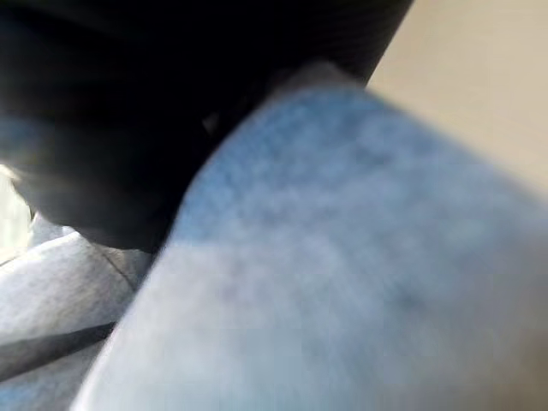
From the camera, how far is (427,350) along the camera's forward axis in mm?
46

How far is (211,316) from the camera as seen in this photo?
4.9 centimetres

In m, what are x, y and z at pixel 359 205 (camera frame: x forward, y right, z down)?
(0.074, 0.027, -0.003)

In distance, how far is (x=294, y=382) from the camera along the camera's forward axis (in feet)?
0.136

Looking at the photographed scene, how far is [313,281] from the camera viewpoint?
0.165ft

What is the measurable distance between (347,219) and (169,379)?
5.6 cm

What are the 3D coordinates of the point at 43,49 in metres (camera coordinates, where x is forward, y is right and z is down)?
(0.041, -0.033, -0.026)

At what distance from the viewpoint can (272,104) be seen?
0.204 ft

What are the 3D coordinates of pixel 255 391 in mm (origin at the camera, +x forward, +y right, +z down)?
(42, -1, 27)

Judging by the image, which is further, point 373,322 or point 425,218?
point 425,218

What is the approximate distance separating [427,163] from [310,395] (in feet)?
0.217

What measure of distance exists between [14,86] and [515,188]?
0.107 meters

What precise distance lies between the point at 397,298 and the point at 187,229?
0.139ft

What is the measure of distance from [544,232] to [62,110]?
4.07 inches

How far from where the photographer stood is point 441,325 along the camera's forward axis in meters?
0.051

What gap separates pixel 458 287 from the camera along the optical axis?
0.061 m

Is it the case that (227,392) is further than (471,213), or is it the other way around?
(471,213)

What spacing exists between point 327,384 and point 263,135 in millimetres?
47

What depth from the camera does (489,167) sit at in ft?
0.232

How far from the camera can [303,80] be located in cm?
7.7

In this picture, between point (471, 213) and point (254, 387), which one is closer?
point (254, 387)
